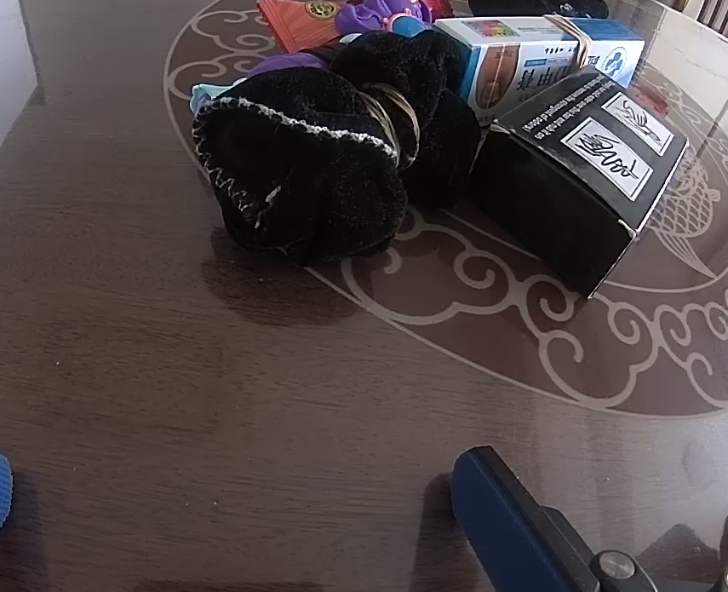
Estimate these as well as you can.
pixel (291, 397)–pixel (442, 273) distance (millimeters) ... 60
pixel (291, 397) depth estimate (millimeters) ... 122
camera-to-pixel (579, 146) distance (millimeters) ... 156
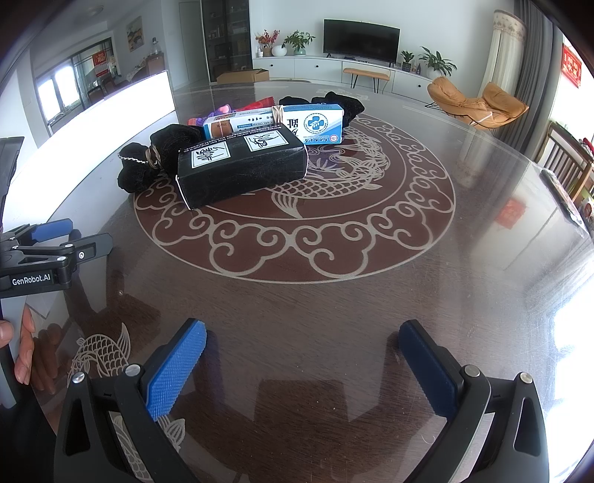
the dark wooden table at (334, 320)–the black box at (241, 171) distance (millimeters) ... 121
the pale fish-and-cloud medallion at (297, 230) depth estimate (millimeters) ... 147
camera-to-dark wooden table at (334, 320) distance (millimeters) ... 113
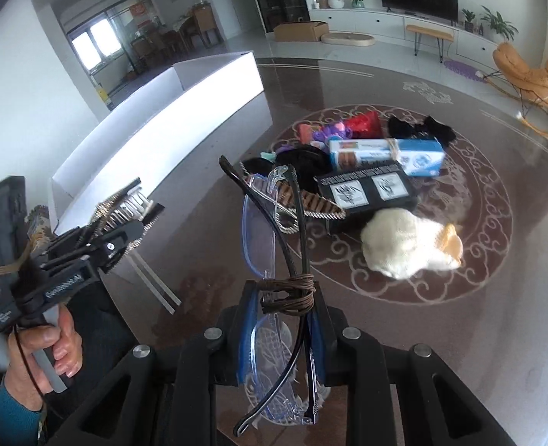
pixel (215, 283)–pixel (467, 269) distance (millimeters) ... 262
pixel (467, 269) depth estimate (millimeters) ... 173
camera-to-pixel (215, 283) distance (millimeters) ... 236
